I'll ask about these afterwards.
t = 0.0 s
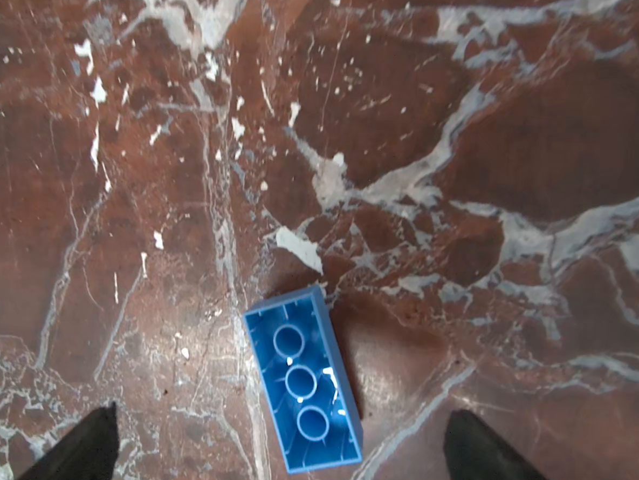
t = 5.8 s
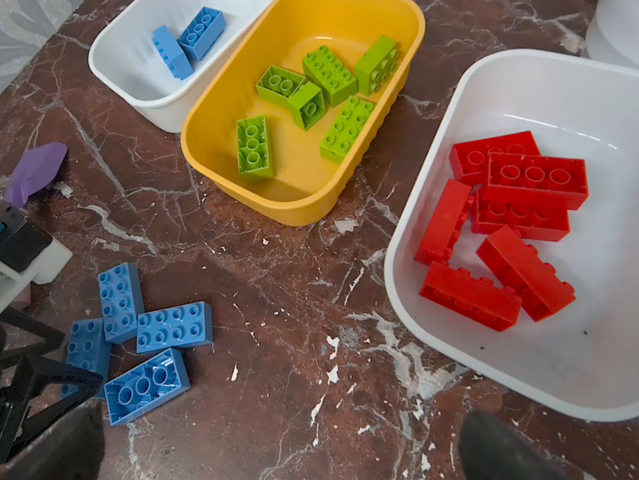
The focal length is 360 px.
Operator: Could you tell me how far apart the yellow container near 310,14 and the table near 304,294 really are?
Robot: About 11.6 in, straight-line.
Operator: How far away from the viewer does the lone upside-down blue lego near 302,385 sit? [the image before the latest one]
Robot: 6.1 in.
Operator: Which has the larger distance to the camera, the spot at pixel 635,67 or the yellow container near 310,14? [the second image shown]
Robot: The yellow container near 310,14 is further away.
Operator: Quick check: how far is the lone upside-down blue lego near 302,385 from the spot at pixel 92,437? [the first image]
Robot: My estimate is 3.5 in.
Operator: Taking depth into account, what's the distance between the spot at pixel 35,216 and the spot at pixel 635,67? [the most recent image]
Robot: That's roughly 23.1 in.
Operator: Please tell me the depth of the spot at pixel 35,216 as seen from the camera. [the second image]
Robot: It's roughly 15.4 in from the lens.
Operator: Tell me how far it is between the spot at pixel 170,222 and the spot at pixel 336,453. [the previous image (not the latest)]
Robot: Looks like 4.8 in.
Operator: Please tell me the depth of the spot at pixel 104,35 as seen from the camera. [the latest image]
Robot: Looks like 15.5 in.
